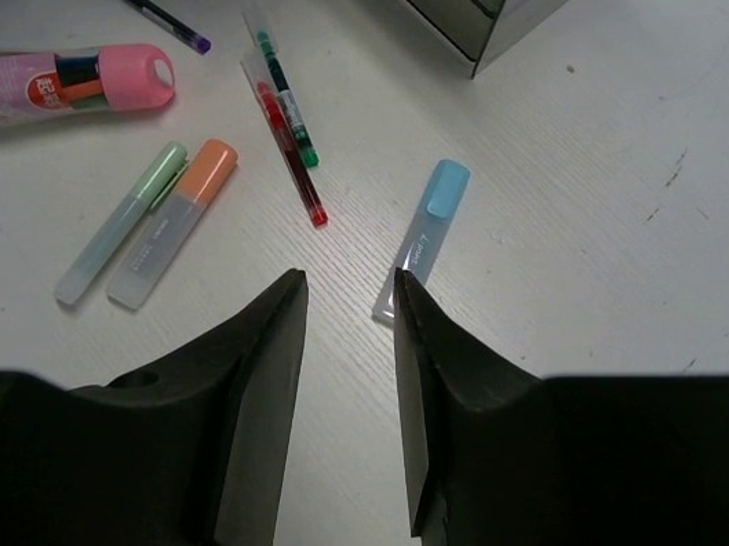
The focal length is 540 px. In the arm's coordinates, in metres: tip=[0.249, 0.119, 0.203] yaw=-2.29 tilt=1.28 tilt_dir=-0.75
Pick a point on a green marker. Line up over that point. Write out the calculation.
Green marker: at (153, 186)
Spot straight below the gripper: (333, 371)
Error right in the image ≈ -0.117 m
Error up in the image ≈ 0.109 m
Image right, in the arm's axes = (cos(yaw), sin(yaw)) = (cos(-2.29), sin(-2.29)) = (-0.659, -0.752)
Image up, in the arm's axes = (-sin(yaw), cos(yaw)) = (0.752, -0.659)
Move = error right × image right + error up × image up = -0.117 × (-0.659, -0.752) + 0.109 × (0.752, -0.659) = (0.159, 0.016) m
Target = tip + move = (0.249, 0.119) + (0.159, 0.016) = (0.408, 0.135) m
Distance to move = √(0.159² + 0.016²) = 0.160 m
Already lined up (within 0.02 m)? 0.160 ≥ 0.02, so no
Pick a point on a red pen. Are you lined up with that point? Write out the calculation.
Red pen: at (254, 66)
Spot straight below the gripper: (333, 371)
Error right in the image ≈ -0.063 m
Error up in the image ≈ 0.210 m
Image right, in the arm's axes = (cos(yaw), sin(yaw)) = (cos(-2.29), sin(-2.29)) = (-0.659, -0.752)
Image up, in the arm's axes = (-sin(yaw), cos(yaw)) = (0.752, -0.659)
Move = error right × image right + error up × image up = -0.063 × (-0.659, -0.752) + 0.210 × (0.752, -0.659) = (0.199, -0.091) m
Target = tip + move = (0.249, 0.119) + (0.199, -0.091) = (0.448, 0.028) m
Distance to move = √(0.199² + (-0.091)²) = 0.219 m
Lined up (within 0.02 m)? 0.219 ≥ 0.02, so no
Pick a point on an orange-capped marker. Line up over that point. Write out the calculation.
Orange-capped marker: at (201, 181)
Spot straight below the gripper: (333, 371)
Error right in the image ≈ -0.087 m
Error up in the image ≈ 0.114 m
Image right, in the arm's axes = (cos(yaw), sin(yaw)) = (cos(-2.29), sin(-2.29)) = (-0.659, -0.752)
Image up, in the arm's axes = (-sin(yaw), cos(yaw)) = (0.752, -0.659)
Move = error right × image right + error up × image up = -0.087 × (-0.659, -0.752) + 0.114 × (0.752, -0.659) = (0.143, -0.010) m
Target = tip + move = (0.249, 0.119) + (0.143, -0.010) = (0.392, 0.109) m
Distance to move = √(0.143² + (-0.010)²) = 0.143 m
Already lined up (within 0.02 m)? 0.143 ≥ 0.02, so no
